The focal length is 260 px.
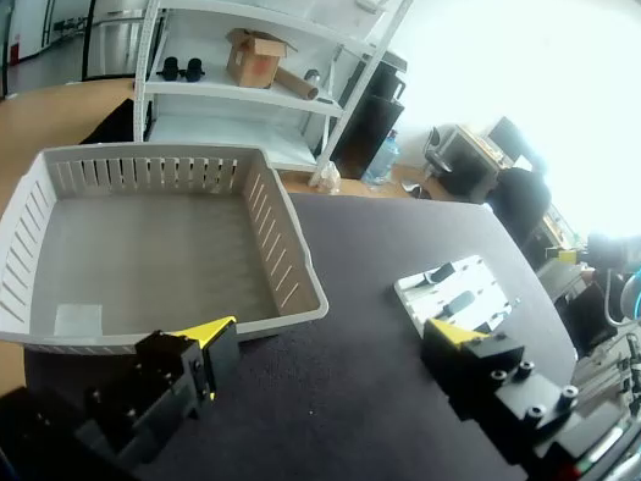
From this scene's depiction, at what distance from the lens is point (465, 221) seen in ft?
2.051

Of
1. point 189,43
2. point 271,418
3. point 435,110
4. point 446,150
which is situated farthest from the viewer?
point 446,150

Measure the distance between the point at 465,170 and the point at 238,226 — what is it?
2729mm

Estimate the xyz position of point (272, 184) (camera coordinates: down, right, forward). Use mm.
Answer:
(-64, -56, 291)

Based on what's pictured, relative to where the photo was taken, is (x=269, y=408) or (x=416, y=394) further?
(x=416, y=394)

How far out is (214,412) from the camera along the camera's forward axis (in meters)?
0.179

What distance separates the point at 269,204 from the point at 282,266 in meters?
0.078

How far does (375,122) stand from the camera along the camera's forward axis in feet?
5.222

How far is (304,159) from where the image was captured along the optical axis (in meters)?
1.638

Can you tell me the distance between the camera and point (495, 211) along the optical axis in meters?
1.608

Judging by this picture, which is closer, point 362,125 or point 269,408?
point 269,408

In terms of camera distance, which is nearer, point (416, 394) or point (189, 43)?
point (416, 394)

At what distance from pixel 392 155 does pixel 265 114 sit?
3.348 ft

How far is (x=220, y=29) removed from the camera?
3.367 ft

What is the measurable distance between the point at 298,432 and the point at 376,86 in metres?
1.811

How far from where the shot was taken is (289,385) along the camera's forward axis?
0.739ft

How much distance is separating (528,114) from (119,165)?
137.62 inches

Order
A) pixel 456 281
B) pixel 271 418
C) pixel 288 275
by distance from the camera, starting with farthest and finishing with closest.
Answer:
pixel 456 281 > pixel 288 275 > pixel 271 418

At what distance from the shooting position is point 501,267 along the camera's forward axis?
551mm

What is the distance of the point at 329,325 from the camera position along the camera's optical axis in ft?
0.946

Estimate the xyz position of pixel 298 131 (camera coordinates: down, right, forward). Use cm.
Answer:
(-84.6, -17.6, 186.7)

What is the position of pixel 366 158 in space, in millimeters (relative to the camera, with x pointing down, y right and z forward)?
(-614, 345, 1829)

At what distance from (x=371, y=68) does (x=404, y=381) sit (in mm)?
1386
